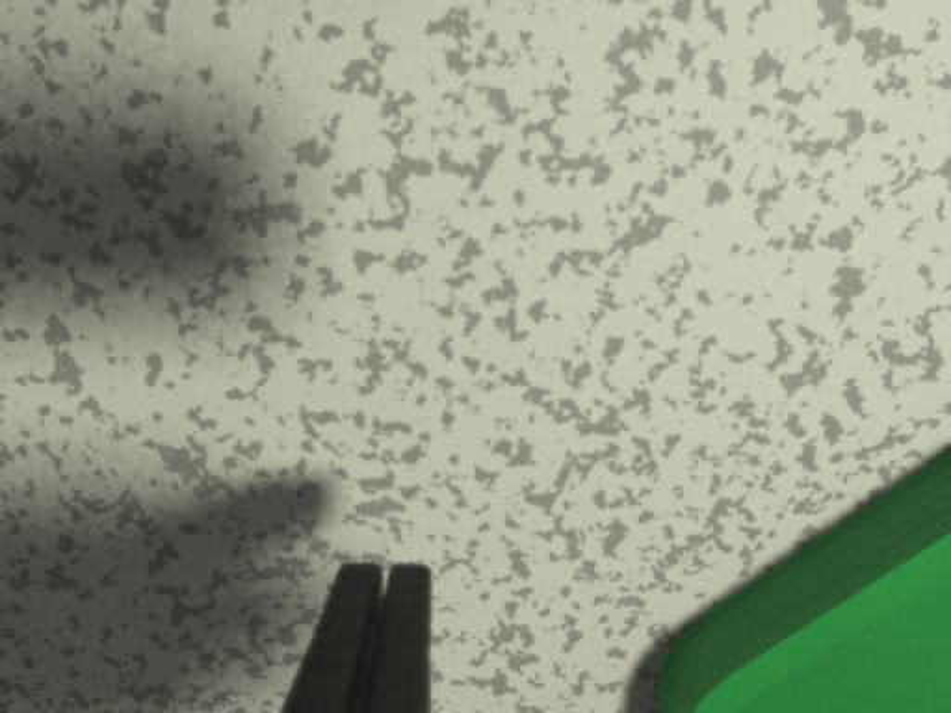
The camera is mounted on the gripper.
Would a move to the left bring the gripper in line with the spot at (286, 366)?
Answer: yes
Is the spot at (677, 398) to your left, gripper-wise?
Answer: no
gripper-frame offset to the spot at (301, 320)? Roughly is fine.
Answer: 0.02 metres to the left, 0.03 metres up and 0.04 metres forward in the gripper frame.
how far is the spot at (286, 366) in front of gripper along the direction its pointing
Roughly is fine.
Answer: 0.04 metres more.
